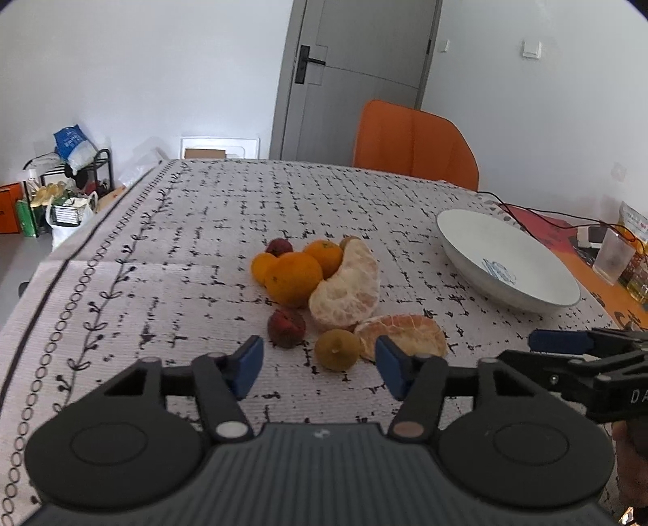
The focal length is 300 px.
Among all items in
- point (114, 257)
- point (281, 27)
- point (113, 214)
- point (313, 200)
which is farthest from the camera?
point (281, 27)

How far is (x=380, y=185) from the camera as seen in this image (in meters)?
0.503

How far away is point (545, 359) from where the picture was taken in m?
0.120

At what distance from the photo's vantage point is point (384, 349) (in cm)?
12.0

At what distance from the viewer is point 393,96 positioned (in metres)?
1.578

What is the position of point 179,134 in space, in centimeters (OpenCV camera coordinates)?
(-82.1, -78.2, 147.4)

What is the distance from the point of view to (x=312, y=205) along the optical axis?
37.9 cm

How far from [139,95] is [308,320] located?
1795 mm

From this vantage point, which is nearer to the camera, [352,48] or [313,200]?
[313,200]

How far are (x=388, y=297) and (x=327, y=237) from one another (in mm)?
100

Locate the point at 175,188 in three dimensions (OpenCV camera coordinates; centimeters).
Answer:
(-20.2, -11.4, 37.3)

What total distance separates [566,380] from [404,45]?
6.375 feet

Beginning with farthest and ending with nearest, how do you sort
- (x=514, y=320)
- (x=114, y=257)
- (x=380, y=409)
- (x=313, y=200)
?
1. (x=313, y=200)
2. (x=514, y=320)
3. (x=114, y=257)
4. (x=380, y=409)

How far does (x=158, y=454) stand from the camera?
0.046m

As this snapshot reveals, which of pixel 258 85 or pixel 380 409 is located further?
pixel 258 85

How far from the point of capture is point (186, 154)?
4.997ft

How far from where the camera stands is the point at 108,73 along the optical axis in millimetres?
1114

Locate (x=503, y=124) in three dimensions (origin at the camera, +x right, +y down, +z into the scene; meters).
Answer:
(0.793, -0.637, 1.023)

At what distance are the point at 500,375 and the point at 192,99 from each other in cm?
180.3

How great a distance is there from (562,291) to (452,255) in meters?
0.163

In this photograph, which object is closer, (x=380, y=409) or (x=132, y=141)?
(x=380, y=409)

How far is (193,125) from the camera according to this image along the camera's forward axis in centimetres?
146.4

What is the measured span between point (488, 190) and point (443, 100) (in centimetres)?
66.5
